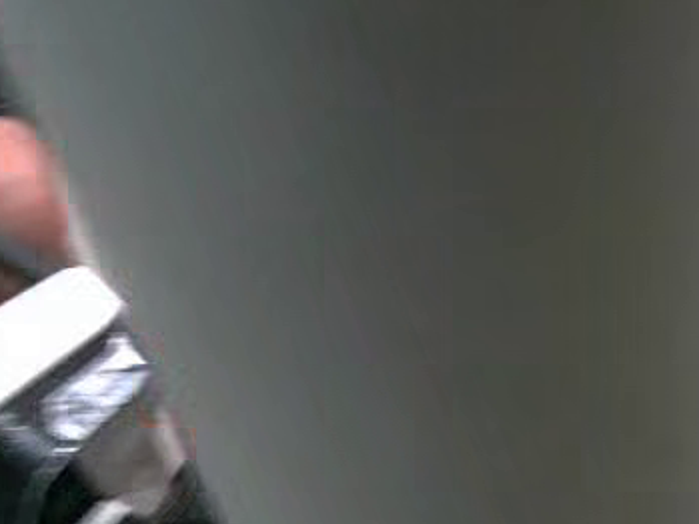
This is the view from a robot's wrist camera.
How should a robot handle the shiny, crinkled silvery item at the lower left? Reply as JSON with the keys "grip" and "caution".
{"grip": "gentle pinch with light force", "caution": "move slowly and get a clearer view first, as the item is blurred and may crumple or tear"}
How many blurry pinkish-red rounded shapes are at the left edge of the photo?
Just one
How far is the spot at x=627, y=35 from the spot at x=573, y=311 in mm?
14mm
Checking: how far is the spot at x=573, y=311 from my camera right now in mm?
43mm
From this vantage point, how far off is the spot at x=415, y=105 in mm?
41mm
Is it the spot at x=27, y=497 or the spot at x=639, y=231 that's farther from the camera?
the spot at x=27, y=497
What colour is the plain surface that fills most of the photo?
It is a dull dark grey.
